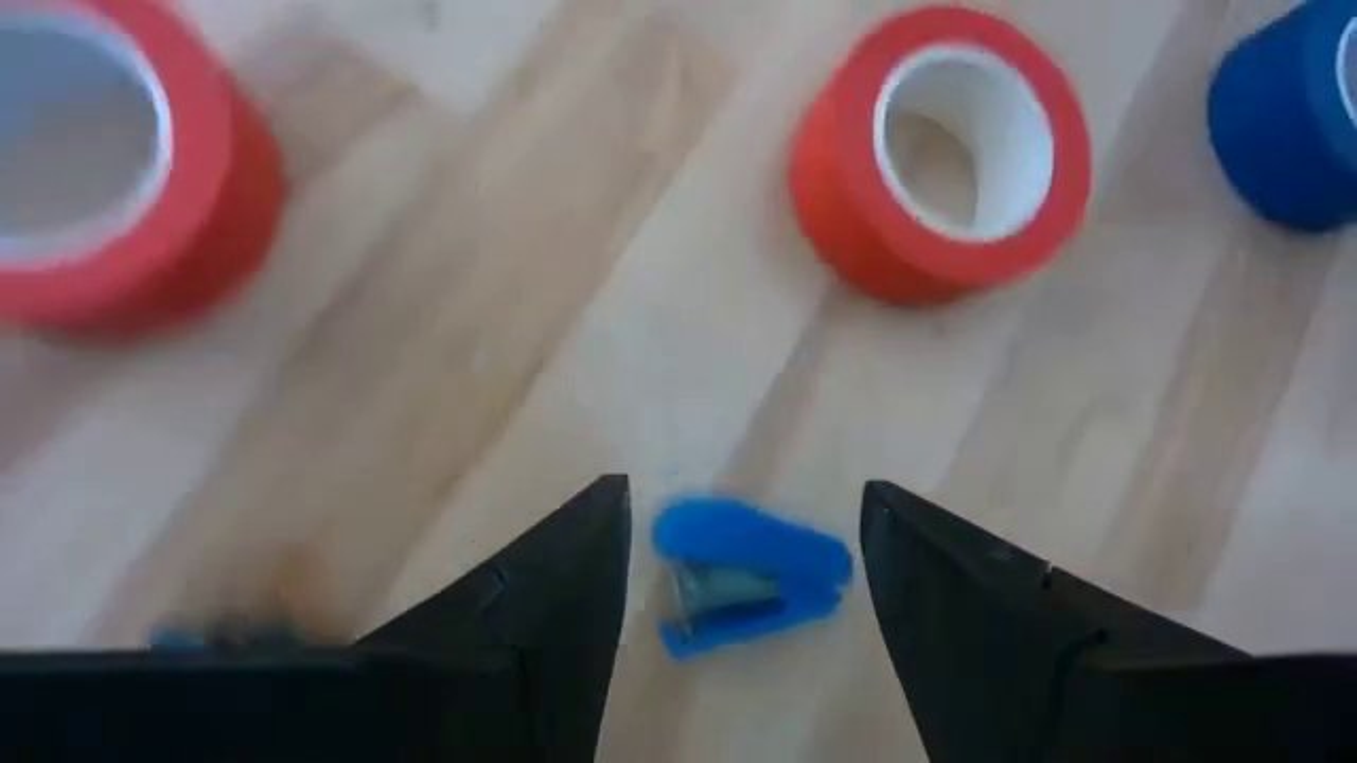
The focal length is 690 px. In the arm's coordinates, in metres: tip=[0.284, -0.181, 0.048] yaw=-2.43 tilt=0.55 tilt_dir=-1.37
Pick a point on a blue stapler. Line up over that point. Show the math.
Blue stapler: pixel (760, 569)
Going straight down, the gripper lands at: (690, 500)
Offset right in the picture ~ 0.013 m
Offset up in the picture ~ -0.014 m
Picture right, in the arm's axes = (cos(yaw), sin(yaw)) = (cos(-2.43), sin(-2.43)) = (-0.757, -0.653)
Picture up, in the arm's axes = (-sin(yaw), cos(yaw)) = (0.653, -0.757)
Move = offset right * picture right + offset up * picture up = 0.013 * (-0.757, -0.653) + (-0.014) * (0.653, -0.757) = (-0.019, 0.002) m
Goal = tip + move = (0.284, -0.181) + (-0.019, 0.002) = (0.265, -0.179) m
Length of the move = sqrt((-0.019)**2 + 0.002**2) = 0.019 m
Lined up before moving (within 0.02 m)? 0.019 < 0.02, so yes
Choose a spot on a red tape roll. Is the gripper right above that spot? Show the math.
Red tape roll: pixel (944, 64)
Going straight down, the gripper lands at: (690, 500)
Offset right in the picture ~ 0.053 m
Offset up in the picture ~ 0.093 m
Picture right, in the arm's axes = (cos(yaw), sin(yaw)) = (cos(-2.43), sin(-2.43)) = (-0.757, -0.653)
Picture up, in the arm's axes = (-sin(yaw), cos(yaw)) = (0.653, -0.757)
Move = offset right * picture right + offset up * picture up = 0.053 * (-0.757, -0.653) + 0.093 * (0.653, -0.757) = (0.021, -0.105) m
Goal = tip + move = (0.284, -0.181) + (0.021, -0.105) = (0.305, -0.286) m
Length of the move = sqrt(0.021**2 + (-0.105)**2) = 0.107 m
Lined up (within 0.02 m)? 0.107 >= 0.02, so no
